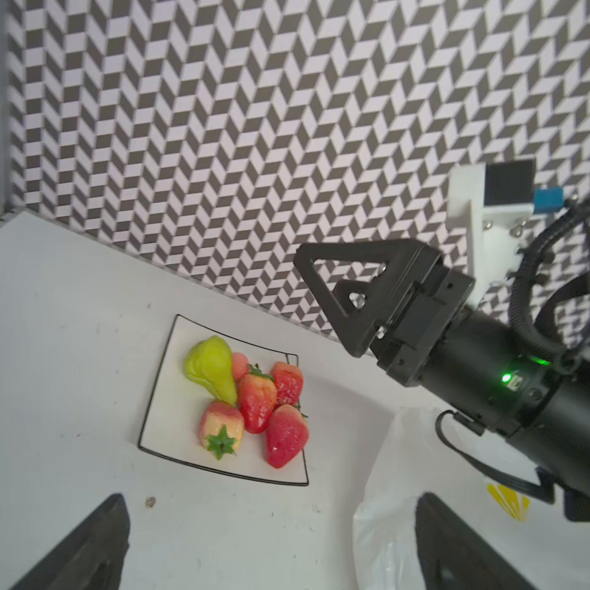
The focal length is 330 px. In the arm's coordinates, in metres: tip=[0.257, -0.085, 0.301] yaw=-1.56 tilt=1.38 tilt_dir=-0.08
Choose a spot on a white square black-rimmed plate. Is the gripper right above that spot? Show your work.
White square black-rimmed plate: at (172, 427)
Where the gripper would land: below the picture
Gap right in the picture: about 0.018 m
Gap up in the picture: about 0.207 m
Picture right, in the arm's axes = (cos(yaw), sin(yaw)) = (cos(-1.56), sin(-1.56)) = (0.011, -1.000)
Picture up, in the arm's axes = (-sin(yaw), cos(yaw)) = (1.000, 0.011)
Move = gap right * picture right + gap up * picture up = 0.018 * (0.011, -1.000) + 0.207 * (1.000, 0.011) = (0.207, -0.016) m
New position = tip + move = (0.257, -0.085) + (0.207, -0.016) = (0.464, -0.101) m
Length of the move = sqrt(0.207^2 + (-0.016)^2) = 0.208 m
Lined up (within 0.02 m)? 0.208 >= 0.02, so no
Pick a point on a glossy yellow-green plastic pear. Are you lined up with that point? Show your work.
Glossy yellow-green plastic pear: at (210, 369)
Where the gripper would land: below the picture
Gap right in the picture: about 0.046 m
Gap up in the picture: about 0.271 m
Picture right, in the arm's axes = (cos(yaw), sin(yaw)) = (cos(-1.56), sin(-1.56)) = (0.011, -1.000)
Picture up, in the arm's axes = (-sin(yaw), cos(yaw)) = (1.000, 0.011)
Move = gap right * picture right + gap up * picture up = 0.046 * (0.011, -1.000) + 0.271 * (1.000, 0.011) = (0.272, -0.043) m
New position = tip + move = (0.257, -0.085) + (0.272, -0.043) = (0.529, -0.128) m
Length of the move = sqrt(0.272^2 + (-0.043)^2) = 0.275 m
Lined up (within 0.02 m)? 0.275 >= 0.02, so no
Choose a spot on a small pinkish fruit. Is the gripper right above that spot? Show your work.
Small pinkish fruit: at (240, 364)
Where the gripper would land: below the picture
Gap right in the picture: about 0.090 m
Gap up in the picture: about 0.301 m
Picture right, in the arm's axes = (cos(yaw), sin(yaw)) = (cos(-1.56), sin(-1.56)) = (0.011, -1.000)
Picture up, in the arm's axes = (-sin(yaw), cos(yaw)) = (1.000, 0.011)
Move = gap right * picture right + gap up * picture up = 0.090 * (0.011, -1.000) + 0.301 * (1.000, 0.011) = (0.302, -0.087) m
New position = tip + move = (0.257, -0.085) + (0.302, -0.087) = (0.559, -0.172) m
Length of the move = sqrt(0.302^2 + (-0.087)^2) = 0.314 m
Lined up (within 0.02 m)? 0.314 >= 0.02, so no
